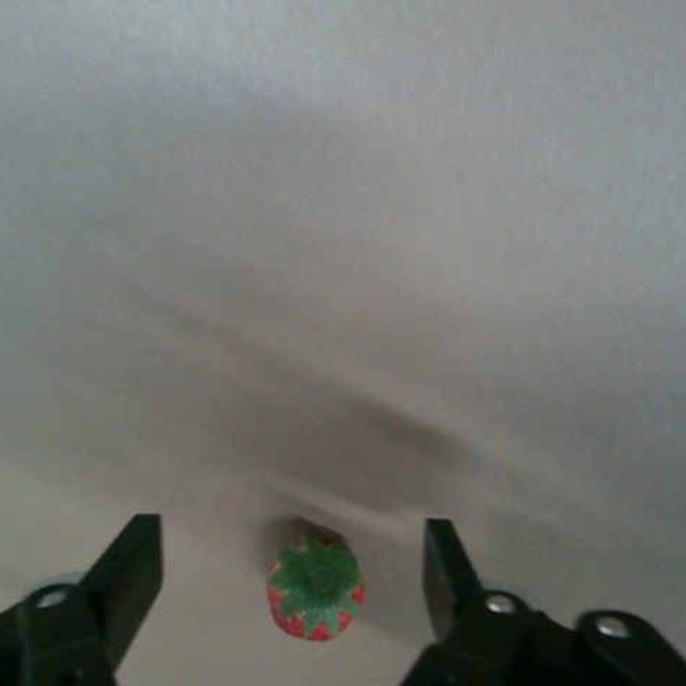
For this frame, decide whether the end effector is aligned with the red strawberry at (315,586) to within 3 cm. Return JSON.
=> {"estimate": true}
